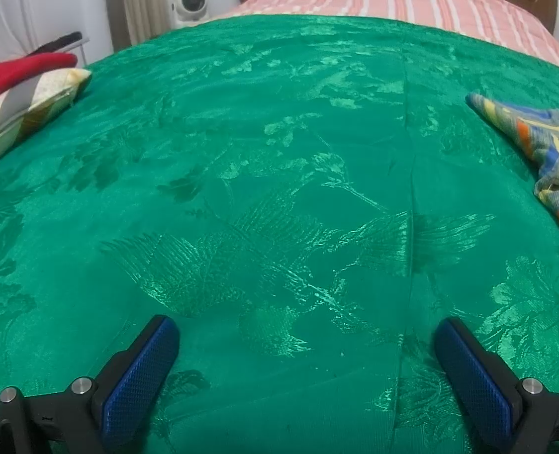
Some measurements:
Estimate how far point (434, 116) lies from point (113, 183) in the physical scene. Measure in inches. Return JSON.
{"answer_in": 9.4}
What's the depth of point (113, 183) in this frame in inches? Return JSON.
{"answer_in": 6.7}
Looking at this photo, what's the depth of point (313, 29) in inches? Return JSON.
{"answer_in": 21.8}
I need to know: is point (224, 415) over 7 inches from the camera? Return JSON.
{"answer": false}
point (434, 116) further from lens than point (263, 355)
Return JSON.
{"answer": true}
